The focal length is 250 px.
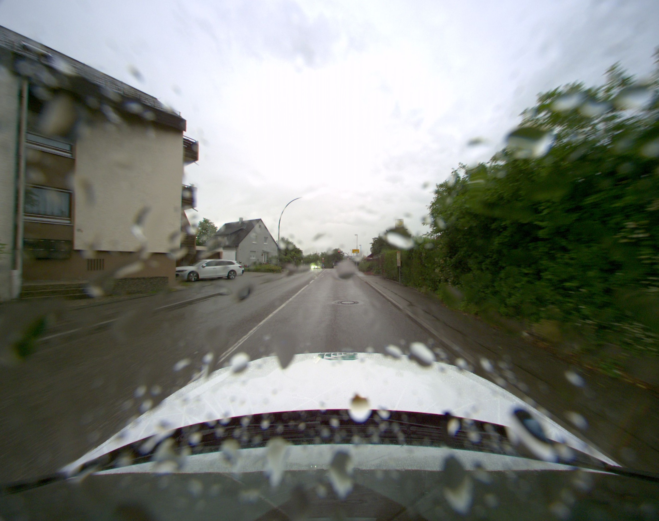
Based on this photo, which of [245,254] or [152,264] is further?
[245,254]

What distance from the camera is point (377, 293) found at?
11072 mm

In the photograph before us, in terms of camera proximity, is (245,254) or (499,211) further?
(245,254)

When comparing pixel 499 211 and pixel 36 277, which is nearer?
pixel 499 211

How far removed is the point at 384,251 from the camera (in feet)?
65.3

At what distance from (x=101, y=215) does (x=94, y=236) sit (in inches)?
36.4

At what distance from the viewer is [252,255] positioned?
41.8m

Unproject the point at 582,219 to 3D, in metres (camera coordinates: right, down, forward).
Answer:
(3.50, -0.54, 3.47)

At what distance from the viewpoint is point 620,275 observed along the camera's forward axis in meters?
2.93

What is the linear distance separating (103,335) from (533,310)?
862 centimetres

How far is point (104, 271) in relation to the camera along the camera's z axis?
10867 mm

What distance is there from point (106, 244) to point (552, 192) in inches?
596

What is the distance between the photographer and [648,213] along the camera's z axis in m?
2.79

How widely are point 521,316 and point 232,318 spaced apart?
21.8 ft

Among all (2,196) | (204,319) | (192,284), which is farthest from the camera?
(192,284)

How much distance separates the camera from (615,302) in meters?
3.16

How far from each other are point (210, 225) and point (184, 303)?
6058cm

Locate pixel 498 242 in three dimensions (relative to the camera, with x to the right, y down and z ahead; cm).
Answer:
(353, -36, 530)

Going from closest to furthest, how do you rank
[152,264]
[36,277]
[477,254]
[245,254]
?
[477,254], [36,277], [152,264], [245,254]

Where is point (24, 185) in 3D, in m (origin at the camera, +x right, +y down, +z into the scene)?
(-10.04, -2.34, 8.00)

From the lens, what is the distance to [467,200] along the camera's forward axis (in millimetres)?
5359

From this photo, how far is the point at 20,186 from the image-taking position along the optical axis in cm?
788

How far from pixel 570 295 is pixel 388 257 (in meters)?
13.4
